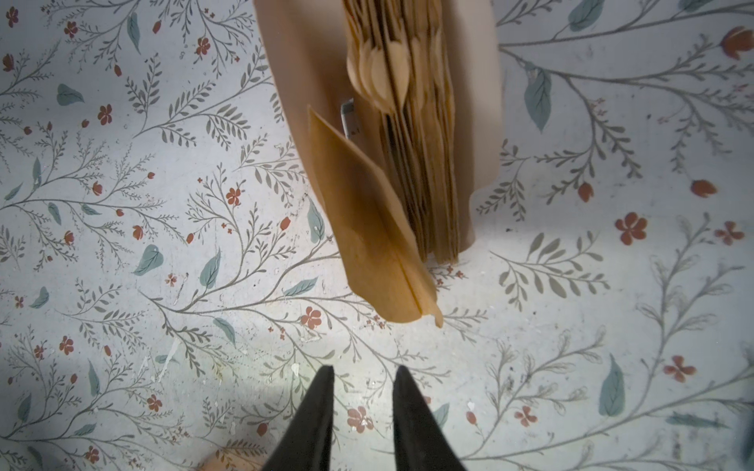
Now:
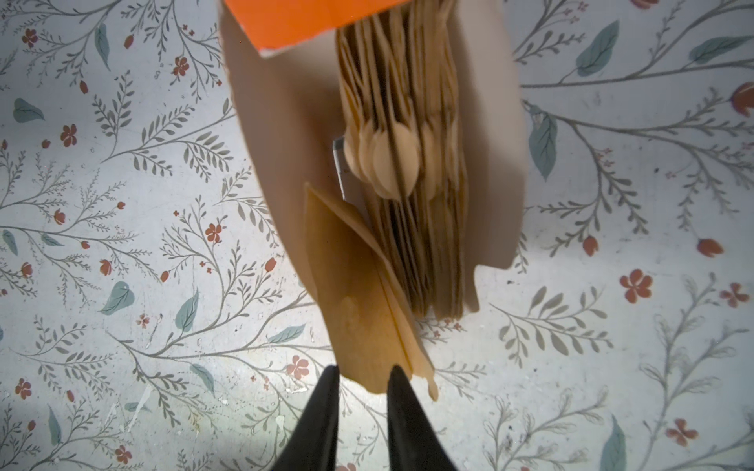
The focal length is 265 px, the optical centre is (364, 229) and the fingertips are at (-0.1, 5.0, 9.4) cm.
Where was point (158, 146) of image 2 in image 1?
[183, 120]
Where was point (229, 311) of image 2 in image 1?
[248, 267]
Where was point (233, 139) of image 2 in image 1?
[251, 109]
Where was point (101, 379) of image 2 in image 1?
[135, 334]
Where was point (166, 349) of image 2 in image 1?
[191, 305]
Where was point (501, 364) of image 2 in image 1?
[501, 309]
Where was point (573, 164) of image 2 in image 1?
[568, 115]
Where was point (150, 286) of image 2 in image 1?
[177, 247]
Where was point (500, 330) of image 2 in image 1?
[500, 276]
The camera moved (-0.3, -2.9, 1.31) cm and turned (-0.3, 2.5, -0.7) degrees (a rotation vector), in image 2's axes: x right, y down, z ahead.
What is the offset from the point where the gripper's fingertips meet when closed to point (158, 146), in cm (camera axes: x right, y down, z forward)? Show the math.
Same point in image 1: (183, 120)
Lens distortion: small
Corrected for the turn = (183, 120) rotated by (0.3, -2.5, 0.7) degrees = (166, 113)
Parallax in y = 113 - 146 = -33 px
Pixels from centre = 113 - 229 = -116 px
Depth = (focal length × move down - pixels from centre × move ahead) / parallax = (265 × (-2.9) - (-116) × 1.31) / (-33) = (-768.5 - (-151.96)) / (-33) = -616.54 / (-33) = 18.7 cm
Right of the camera ≈ -14.6 cm
Down from the camera ≈ -5.5 cm
Offset = (right, down, depth) - fingertips = (-14.6, -5.5, 18.7) - (-0.1, 5.0, 9.4) = (-14.5, -10.5, 9.3) cm
If I closed now, would that point be between the fingertips? no
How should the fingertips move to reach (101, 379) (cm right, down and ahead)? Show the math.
Same point in image 1: (135, 334)
Lens distortion: small
Corrected for the turn = (135, 334) rotated by (0.3, -2.5, 0.7) degrees = (113, 334)
Parallax in y = 334 - 379 = -45 px
Pixels from centre = 334 - 229 = 105 px
Depth = (focal length × move down - pixels from centre × move ahead) / parallax = (265 × (-2.9) - 105 × 1.31) / (-45) = (-768.5 - 137.55) / (-45) = -906.05 / (-45) = 20.1 cm
Right of the camera ≈ -20.0 cm
Down from the camera ≈ 10.7 cm
Offset = (right, down, depth) - fingertips = (-20.0, 10.7, 20.1) - (-0.1, 5.0, 9.4) = (-19.9, 5.7, 10.7) cm
If I closed now, would that point be between the fingertips? no
